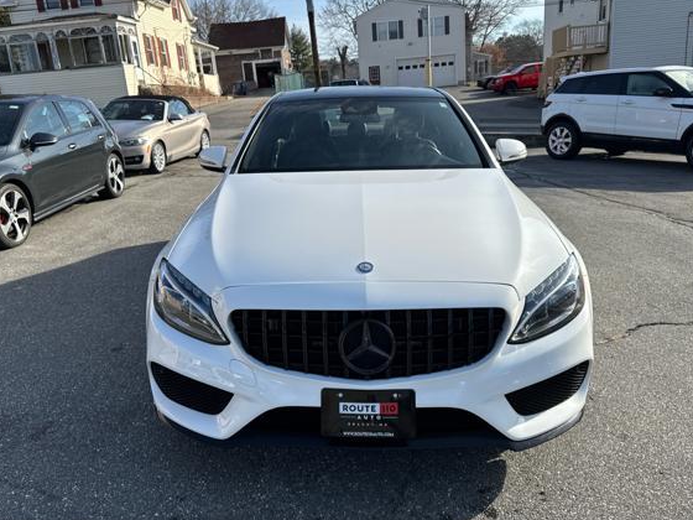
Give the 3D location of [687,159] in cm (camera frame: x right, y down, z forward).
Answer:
(614, -182, 1077)

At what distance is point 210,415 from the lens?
240cm

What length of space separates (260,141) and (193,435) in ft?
7.24

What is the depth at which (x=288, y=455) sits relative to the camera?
9.21 feet

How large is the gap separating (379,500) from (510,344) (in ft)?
2.90

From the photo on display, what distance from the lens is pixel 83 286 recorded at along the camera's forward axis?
16.9 feet

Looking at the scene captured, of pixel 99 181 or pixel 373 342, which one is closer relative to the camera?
pixel 373 342

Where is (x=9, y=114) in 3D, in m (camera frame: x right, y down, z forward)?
(-4.01, -1.73, 6.85)

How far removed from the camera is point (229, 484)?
2606 mm

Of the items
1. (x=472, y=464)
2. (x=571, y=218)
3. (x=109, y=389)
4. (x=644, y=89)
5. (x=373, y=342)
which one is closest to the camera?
(x=373, y=342)

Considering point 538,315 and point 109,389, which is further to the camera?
point 109,389

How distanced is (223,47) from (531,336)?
62.9 metres

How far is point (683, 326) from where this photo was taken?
4.24m

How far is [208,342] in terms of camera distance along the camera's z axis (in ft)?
7.76

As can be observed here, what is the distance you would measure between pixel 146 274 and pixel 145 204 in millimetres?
3469

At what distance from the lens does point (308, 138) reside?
399 centimetres

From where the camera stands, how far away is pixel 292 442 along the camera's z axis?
2.30 meters

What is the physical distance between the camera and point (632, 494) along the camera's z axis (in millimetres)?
2551

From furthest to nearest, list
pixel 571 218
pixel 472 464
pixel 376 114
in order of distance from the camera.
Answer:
pixel 571 218, pixel 376 114, pixel 472 464

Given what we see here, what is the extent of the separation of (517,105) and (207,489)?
1091 inches

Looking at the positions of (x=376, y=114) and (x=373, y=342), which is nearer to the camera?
(x=373, y=342)

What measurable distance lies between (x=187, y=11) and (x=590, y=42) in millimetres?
29818

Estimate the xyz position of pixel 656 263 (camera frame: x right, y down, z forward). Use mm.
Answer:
(2957, 30, 5693)
